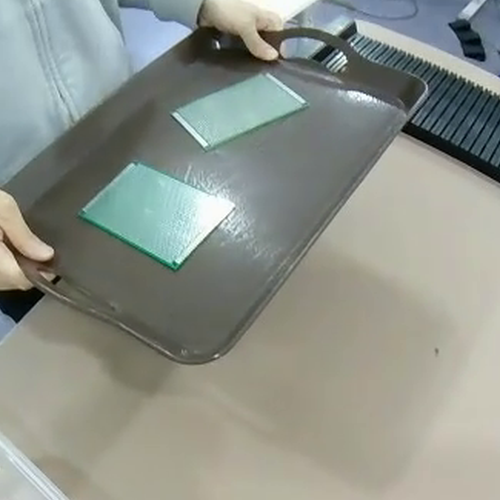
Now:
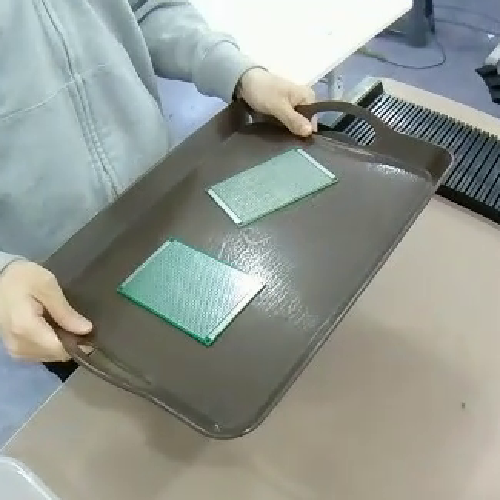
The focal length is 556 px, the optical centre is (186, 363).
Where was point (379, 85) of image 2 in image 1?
[352, 25]
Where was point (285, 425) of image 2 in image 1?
[250, 367]
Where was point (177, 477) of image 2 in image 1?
[137, 421]
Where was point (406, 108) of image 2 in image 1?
[381, 50]
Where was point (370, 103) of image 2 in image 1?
[342, 44]
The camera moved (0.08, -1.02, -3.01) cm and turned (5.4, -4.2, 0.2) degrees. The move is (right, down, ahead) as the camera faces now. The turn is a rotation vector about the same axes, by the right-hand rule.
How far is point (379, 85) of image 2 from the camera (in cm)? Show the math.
Match in image 1: (352, 25)
Lens distortion: too large to triangulate
Depth ≈ 83.8 cm
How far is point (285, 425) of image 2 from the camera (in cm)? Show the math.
Match in image 1: (250, 367)
Lens distortion: small
Without the rotation = (250, 367) rotated by (-5.4, 4.2, -0.2) degrees = (292, 420)
Shift in x = 292 − 285 = 7 px, too small to triangulate
Depth ≈ 59.9 cm
